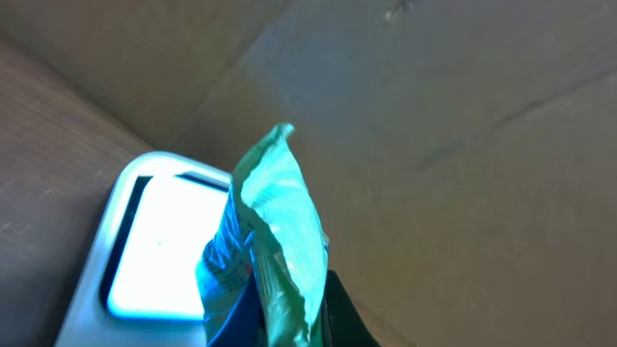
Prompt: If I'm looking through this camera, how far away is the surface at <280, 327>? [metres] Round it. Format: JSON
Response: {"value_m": 0.06}

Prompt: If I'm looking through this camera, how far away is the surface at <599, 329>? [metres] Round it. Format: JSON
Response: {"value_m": 0.29}

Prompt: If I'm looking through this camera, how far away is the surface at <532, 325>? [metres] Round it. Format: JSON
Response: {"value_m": 0.31}

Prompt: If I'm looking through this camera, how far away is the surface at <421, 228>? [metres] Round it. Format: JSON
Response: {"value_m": 0.26}

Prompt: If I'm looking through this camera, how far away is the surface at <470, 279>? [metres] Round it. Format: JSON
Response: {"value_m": 0.29}

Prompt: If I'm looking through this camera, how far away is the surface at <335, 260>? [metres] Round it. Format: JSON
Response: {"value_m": 0.32}

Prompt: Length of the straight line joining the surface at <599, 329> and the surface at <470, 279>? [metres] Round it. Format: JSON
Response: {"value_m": 0.13}

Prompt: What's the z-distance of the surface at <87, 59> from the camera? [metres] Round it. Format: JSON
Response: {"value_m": 0.24}

